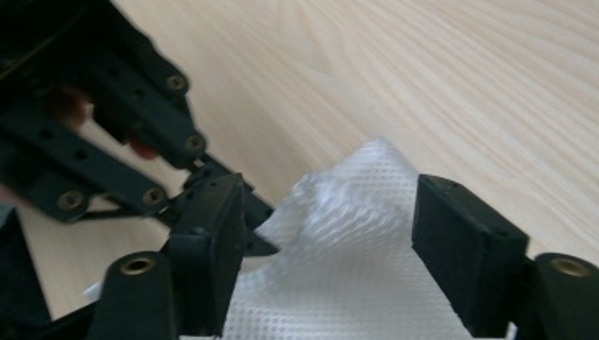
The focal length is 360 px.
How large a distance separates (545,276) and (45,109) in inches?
5.39

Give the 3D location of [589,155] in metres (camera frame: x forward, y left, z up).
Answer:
(0.192, -0.157, 0.008)

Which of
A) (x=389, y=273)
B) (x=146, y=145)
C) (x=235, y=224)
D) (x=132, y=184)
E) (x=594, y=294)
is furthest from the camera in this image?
(x=389, y=273)

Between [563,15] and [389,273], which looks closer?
[389,273]

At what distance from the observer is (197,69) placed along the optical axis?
271 millimetres

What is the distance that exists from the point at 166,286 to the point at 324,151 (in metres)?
0.172

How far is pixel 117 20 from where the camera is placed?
4.55 inches

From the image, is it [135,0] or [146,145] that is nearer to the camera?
[146,145]

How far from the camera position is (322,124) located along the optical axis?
0.762 feet

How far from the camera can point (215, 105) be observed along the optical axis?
25.5 centimetres

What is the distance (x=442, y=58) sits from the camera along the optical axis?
0.761 feet

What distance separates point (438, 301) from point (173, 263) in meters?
0.154

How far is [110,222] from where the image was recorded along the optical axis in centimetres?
23.7

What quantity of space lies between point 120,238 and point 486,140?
0.771ft

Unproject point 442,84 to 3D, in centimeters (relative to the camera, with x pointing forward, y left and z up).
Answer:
(22.5, -9.0, 5.4)

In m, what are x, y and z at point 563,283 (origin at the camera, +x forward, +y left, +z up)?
(0.061, -0.046, -0.020)

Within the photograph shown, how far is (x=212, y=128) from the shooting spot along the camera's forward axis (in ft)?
0.815

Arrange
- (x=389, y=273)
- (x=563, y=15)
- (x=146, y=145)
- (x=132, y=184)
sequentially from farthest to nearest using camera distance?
(x=563, y=15), (x=389, y=273), (x=146, y=145), (x=132, y=184)

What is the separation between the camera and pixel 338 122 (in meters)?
0.230

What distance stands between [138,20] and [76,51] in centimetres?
22.4

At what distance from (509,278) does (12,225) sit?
1.073 ft

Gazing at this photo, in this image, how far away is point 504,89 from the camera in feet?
0.707

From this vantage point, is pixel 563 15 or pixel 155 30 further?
pixel 155 30
